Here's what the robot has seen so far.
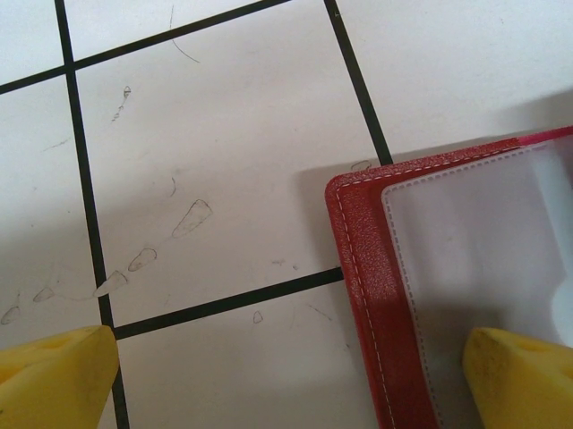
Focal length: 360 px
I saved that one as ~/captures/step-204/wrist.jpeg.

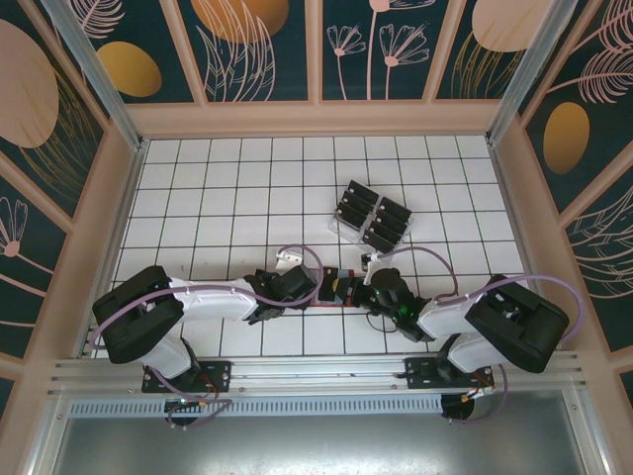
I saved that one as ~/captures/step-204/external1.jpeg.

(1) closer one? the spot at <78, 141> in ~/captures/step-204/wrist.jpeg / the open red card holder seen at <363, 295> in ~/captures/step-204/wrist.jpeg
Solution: The open red card holder seen at <363, 295> in ~/captures/step-204/wrist.jpeg
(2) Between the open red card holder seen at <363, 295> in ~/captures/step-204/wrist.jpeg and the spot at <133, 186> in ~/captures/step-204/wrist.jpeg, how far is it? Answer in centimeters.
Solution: 8 centimetres
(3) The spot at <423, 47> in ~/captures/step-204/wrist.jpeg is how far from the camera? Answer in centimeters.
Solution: 12 centimetres
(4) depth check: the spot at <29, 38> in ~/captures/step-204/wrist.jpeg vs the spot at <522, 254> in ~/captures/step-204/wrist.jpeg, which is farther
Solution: The spot at <29, 38> in ~/captures/step-204/wrist.jpeg
